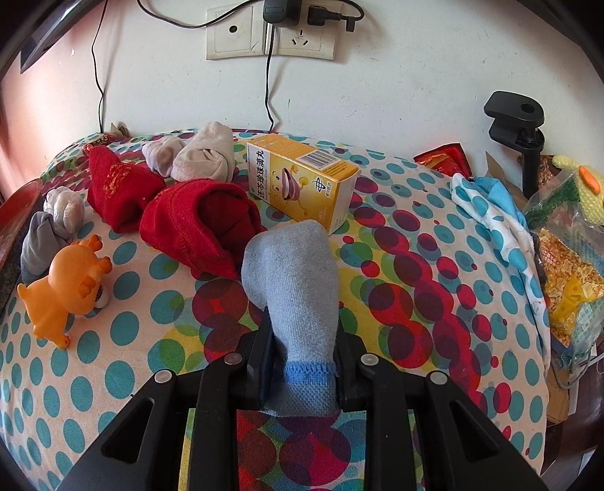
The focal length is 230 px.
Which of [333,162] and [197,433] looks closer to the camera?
[197,433]

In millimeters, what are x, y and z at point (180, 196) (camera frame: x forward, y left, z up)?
(105, 61, 31)

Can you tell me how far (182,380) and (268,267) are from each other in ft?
0.202

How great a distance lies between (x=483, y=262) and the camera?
0.170 metres

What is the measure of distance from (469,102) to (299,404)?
13.88 inches

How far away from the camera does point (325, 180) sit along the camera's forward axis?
0.138 m

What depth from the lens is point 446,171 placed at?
0.264 meters

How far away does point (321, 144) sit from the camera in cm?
27.3

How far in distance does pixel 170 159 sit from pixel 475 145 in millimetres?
386

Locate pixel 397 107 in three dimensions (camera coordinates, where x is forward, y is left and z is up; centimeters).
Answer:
(23.0, -12.2, 18.9)

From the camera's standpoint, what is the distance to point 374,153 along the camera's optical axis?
27.1 cm

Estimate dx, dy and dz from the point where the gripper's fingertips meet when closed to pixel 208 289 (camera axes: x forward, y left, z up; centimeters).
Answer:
(0.7, 5.8, 1.6)

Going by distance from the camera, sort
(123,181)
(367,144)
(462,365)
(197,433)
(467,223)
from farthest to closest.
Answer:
(367,144), (467,223), (123,181), (462,365), (197,433)

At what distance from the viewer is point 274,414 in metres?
0.072

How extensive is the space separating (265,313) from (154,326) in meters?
0.077

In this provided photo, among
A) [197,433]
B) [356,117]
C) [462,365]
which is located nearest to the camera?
[197,433]

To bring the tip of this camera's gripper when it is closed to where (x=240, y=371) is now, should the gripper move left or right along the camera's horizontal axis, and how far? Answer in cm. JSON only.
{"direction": "left", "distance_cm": 2.2}

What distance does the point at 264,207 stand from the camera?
0.619 feet

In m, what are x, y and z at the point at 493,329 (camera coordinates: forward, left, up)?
(0.126, -0.147, -0.056)

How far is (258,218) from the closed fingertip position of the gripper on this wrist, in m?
0.065

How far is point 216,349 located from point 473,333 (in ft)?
0.555

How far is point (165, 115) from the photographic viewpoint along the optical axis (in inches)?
10.99

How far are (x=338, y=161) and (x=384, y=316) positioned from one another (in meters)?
0.106

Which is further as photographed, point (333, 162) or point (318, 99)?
point (318, 99)

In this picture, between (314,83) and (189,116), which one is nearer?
(314,83)

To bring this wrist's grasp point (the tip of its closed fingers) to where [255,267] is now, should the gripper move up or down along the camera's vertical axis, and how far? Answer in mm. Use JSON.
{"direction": "up", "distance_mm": 31}

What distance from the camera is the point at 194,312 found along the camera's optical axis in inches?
4.94
